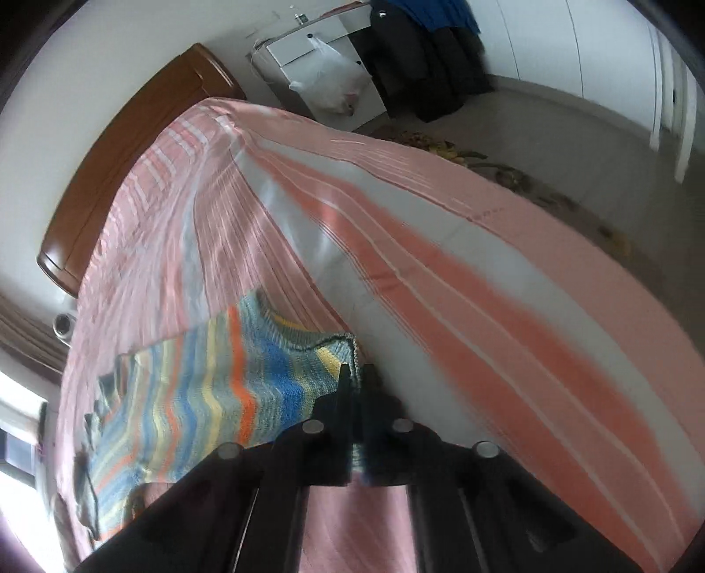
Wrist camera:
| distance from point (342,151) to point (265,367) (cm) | 27 |
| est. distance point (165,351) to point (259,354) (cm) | 13 |
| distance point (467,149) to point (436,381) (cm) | 120 |
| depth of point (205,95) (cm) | 99 |
